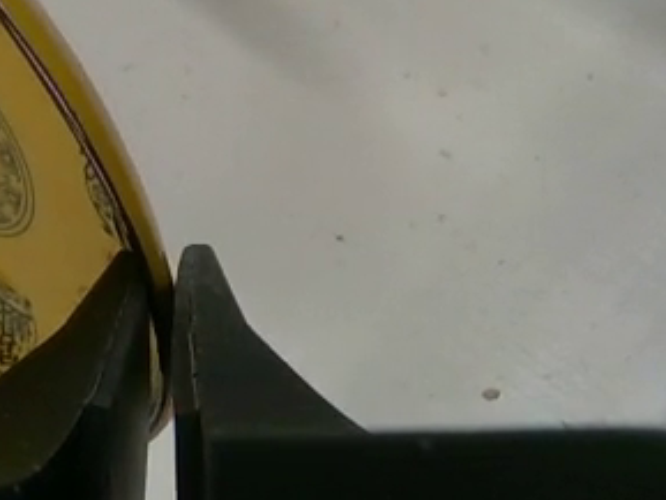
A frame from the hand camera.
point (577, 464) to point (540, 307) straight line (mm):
265
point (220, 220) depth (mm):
342
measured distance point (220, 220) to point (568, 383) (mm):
132
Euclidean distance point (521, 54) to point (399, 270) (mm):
81
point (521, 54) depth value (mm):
282
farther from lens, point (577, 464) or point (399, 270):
point (399, 270)
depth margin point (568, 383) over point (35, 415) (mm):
216
